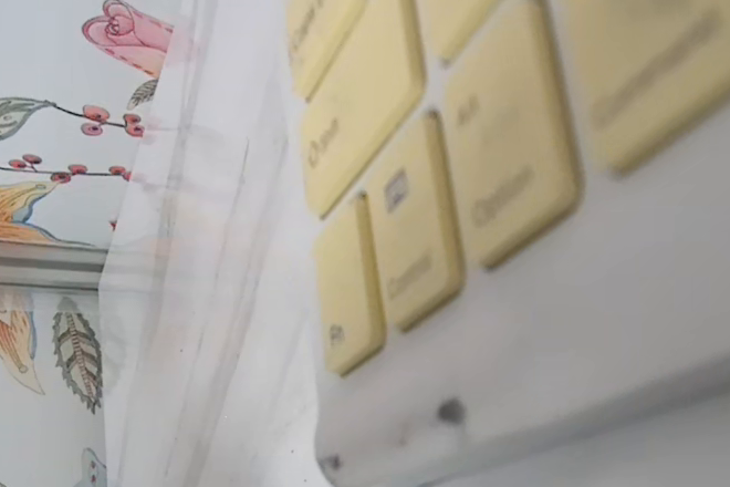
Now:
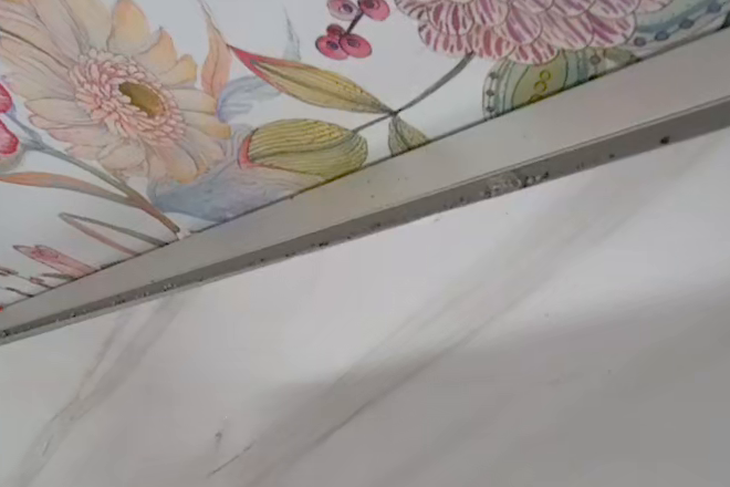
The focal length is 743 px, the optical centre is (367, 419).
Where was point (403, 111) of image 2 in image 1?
out of view
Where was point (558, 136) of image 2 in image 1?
out of view
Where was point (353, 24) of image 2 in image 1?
out of view
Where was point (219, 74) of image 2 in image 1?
out of view
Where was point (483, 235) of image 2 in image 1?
out of view
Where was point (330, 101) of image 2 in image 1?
out of view
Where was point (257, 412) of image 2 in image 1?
out of view
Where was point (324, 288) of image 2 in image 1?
out of view
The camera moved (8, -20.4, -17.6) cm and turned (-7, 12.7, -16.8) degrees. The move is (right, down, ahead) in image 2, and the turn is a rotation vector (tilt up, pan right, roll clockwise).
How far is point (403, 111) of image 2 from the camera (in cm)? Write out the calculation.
Match in image 1: out of view, so can't triangulate
Depth ≈ 29.5 cm
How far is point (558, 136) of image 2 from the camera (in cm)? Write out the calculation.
Match in image 1: out of view, so can't triangulate
Depth ≈ 25.4 cm
